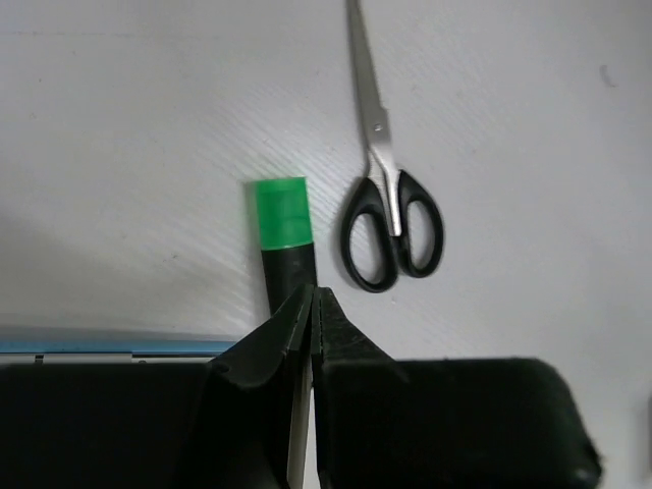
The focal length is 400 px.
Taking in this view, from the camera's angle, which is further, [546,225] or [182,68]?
[546,225]

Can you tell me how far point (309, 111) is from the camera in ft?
0.63

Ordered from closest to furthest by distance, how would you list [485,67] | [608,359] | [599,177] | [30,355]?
[30,355] → [485,67] → [599,177] → [608,359]

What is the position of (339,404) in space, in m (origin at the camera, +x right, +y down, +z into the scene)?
(0.001, 0.013, 0.032)

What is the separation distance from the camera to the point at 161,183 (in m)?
0.17

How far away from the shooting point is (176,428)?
3.3 centimetres

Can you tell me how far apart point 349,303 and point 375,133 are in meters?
0.09

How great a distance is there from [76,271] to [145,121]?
0.07 m

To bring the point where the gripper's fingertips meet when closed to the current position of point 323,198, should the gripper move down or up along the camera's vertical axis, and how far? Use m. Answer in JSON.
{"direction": "up", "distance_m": 0.043}

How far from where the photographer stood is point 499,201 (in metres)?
0.25

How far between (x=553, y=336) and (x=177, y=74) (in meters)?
0.29

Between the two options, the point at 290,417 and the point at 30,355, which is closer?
the point at 290,417

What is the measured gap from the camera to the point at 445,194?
0.23 m

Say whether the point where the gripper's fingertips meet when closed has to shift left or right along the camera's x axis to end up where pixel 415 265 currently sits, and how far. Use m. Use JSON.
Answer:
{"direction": "right", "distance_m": 0.056}

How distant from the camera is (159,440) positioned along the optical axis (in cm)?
3.1

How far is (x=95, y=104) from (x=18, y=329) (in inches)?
3.77

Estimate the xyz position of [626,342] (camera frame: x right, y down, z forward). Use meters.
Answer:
(0.247, 0.077, 0.328)

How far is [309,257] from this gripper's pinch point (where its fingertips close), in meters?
0.04

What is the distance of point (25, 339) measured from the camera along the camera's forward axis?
160 millimetres

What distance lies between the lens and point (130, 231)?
0.17 metres

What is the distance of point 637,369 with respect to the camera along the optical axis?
0.34 m

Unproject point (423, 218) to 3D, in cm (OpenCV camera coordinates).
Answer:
(5.4, -1.8, 22.8)

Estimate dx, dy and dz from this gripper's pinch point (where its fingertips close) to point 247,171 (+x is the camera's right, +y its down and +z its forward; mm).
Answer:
(-32, -53, 36)

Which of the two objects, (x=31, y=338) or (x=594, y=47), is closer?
(x=31, y=338)

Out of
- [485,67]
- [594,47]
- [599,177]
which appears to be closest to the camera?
[485,67]

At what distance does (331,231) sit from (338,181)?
0.085 feet

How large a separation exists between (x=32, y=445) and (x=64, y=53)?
6.74 inches
